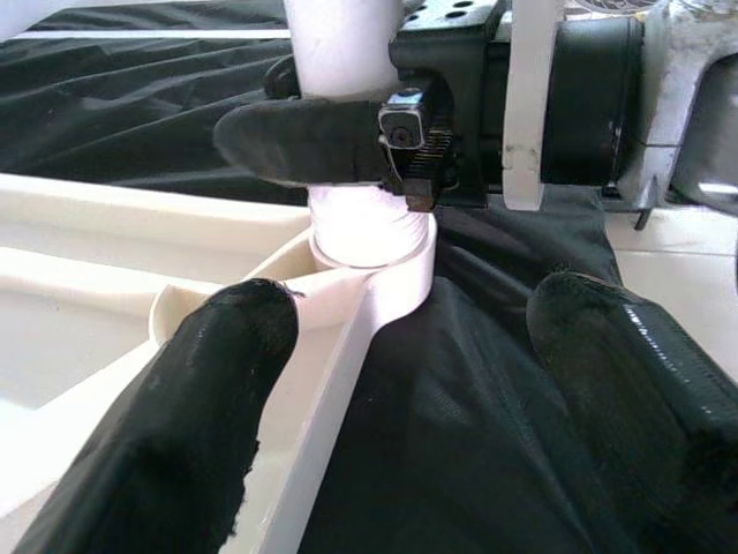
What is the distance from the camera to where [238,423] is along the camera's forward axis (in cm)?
6.9

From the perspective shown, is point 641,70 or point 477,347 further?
point 477,347

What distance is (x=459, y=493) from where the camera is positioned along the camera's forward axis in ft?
0.592

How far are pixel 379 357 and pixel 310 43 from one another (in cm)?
14.2

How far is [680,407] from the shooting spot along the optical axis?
0.059m

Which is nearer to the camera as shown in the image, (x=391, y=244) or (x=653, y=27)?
(x=653, y=27)

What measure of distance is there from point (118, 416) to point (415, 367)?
6.64 inches

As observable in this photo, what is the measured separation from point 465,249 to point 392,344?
81 mm

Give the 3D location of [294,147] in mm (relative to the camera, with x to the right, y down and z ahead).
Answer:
(-24, -38, 137)

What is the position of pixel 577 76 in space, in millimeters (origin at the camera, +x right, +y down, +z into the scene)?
(48, -48, 111)

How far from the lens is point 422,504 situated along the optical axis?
180mm

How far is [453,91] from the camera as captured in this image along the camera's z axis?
0.394ft

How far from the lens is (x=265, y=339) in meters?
0.080

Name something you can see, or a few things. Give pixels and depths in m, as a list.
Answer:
- round socket (406, 286): 0.223 m

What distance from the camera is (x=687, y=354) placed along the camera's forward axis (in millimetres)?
64

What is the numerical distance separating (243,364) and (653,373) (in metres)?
0.059

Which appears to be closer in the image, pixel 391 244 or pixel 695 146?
pixel 695 146

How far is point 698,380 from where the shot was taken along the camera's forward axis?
0.060 metres
